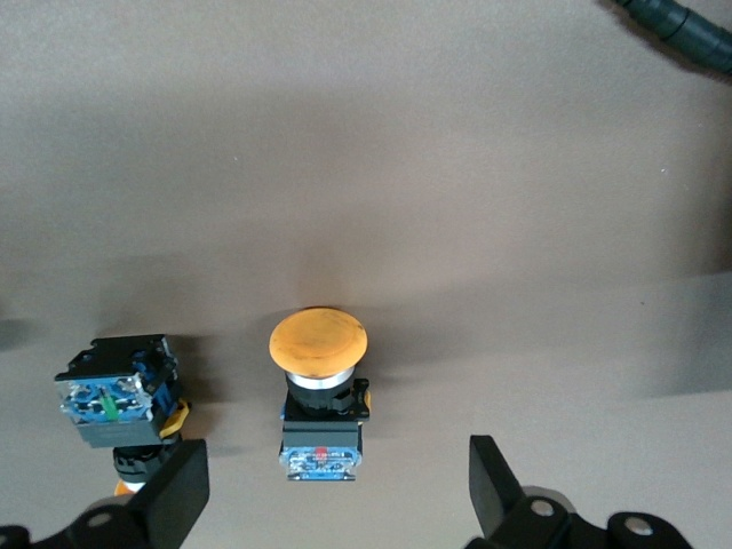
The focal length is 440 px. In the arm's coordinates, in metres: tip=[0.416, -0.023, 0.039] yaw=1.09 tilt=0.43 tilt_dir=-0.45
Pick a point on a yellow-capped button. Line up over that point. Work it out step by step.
Yellow-capped button: pixel (319, 389)
Going straight down, the gripper lands at: (343, 406)
Gap right in the image ≈ -0.009 m
Gap up in the image ≈ 0.010 m
Image right, in the arm's axes = (cos(yaw), sin(yaw)) = (cos(1.09), sin(1.09)) = (0.462, 0.887)
Image up, in the arm's axes = (-sin(yaw), cos(yaw)) = (-0.887, 0.462)
Move = gap right * image right + gap up * image up = -0.009 * (0.462, 0.887) + 0.010 * (-0.887, 0.462) = (-0.013, -0.003) m
Goal = tip + move = (0.416, -0.023) + (-0.013, -0.003) = (0.403, -0.026) m
Distance to move = sqrt((-0.013)^2 + (-0.003)^2) = 0.013 m
Lined up to begin with (within 0.02 m)? 0.013 < 0.02, so yes
